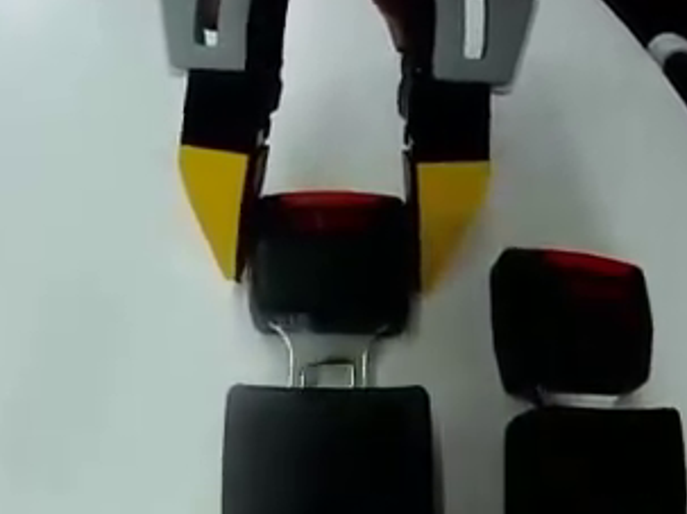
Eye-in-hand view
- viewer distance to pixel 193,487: 11.9 cm
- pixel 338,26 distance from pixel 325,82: 6.5 cm
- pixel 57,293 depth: 15.5 cm
